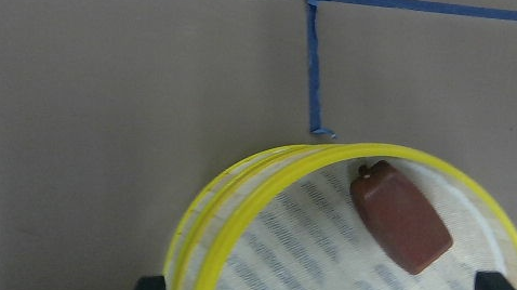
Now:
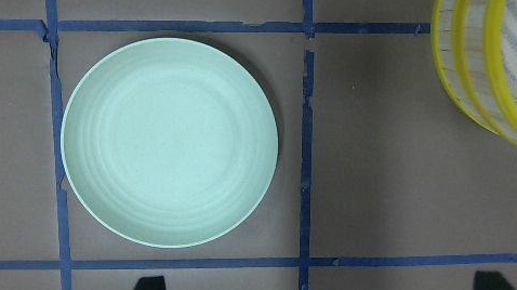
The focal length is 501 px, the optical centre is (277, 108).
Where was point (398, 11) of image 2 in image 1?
[113, 285]
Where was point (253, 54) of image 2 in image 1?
out of view
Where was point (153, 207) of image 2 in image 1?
out of view
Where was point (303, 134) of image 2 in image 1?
out of view
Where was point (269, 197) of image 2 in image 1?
out of view
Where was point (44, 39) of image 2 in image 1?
out of view
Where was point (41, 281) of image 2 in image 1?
out of view
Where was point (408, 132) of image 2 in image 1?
out of view
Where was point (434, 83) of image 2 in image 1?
out of view
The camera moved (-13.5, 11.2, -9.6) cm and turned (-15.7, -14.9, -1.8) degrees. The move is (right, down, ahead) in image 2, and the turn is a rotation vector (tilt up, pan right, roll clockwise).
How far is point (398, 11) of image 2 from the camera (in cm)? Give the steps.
In image 1: (113, 285)
Lens distortion: small
Without the rotation = (113, 285) rotated by (15.7, 14.9, 1.8) degrees = (251, 133)
Parallax in x = 251 - 398 = -147 px
Pixels from centre = 251 - 277 = -26 px
Depth = (focal length * move right - pixels from centre * move ahead) / parallax = (501 * (-13.5) - (-26) * (-9.6)) / (-147) = (-6763.5 - 249.6) / (-147) = -7013.1 / (-147) = 47.7 cm
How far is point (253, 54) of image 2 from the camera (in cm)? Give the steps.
In image 1: out of view, so can't triangulate
Depth ~ 48.1 cm
